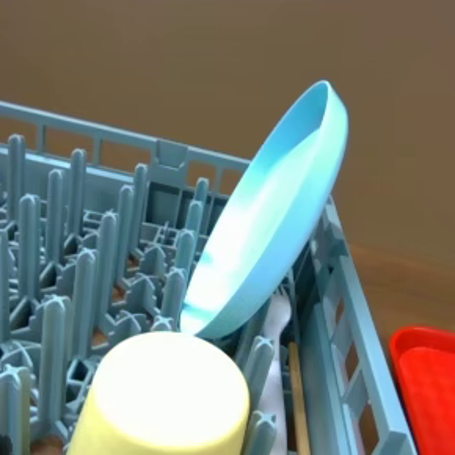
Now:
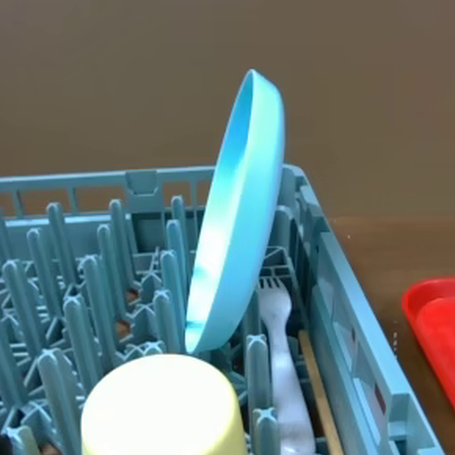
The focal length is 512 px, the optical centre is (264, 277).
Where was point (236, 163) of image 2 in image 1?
[271, 163]
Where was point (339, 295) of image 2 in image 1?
[347, 319]
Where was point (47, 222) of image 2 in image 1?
[68, 166]
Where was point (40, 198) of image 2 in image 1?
[64, 140]
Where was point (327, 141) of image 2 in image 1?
[353, 167]
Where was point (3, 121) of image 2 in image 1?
[45, 53]
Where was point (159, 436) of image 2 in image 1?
[171, 415]
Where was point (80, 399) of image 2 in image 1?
[72, 353]
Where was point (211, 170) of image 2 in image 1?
[243, 163]
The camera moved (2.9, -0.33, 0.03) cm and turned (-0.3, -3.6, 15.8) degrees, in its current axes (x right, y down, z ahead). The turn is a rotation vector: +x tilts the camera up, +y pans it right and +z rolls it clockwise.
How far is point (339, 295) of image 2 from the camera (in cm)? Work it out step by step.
Same point in image 1: (347, 319)
Lens distortion: small
With the camera's turn undone = (347, 319) rotated by (0.3, 3.6, -15.8) degrees = (388, 288)
Disparity in x = 388 - 339 = 49 px
Pixels from centre = 388 - 264 = 124 px
Depth = (focal length * move right - pixels from centre * move ahead) / disparity = (512 * 2.9 - 124 * 0.03) / 49 = (1484.8 - 3.72) / 49 = 1481.08 / 49 = 30.2 cm
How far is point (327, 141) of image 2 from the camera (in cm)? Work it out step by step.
Same point in image 1: (353, 167)
Lens distortion: small
With the camera's turn undone = (353, 167) rotated by (0.3, 3.6, -15.8) degrees = (352, 138)
Disparity in x = 352 - 327 = 25 px
Pixels from centre = 352 - 264 = 88 px
Depth = (focal length * move right - pixels from centre * move ahead) / disparity = (512 * 2.9 - 88 * 0.03) / 25 = (1484.8 - 2.64) / 25 = 1482.16 / 25 = 59.3 cm
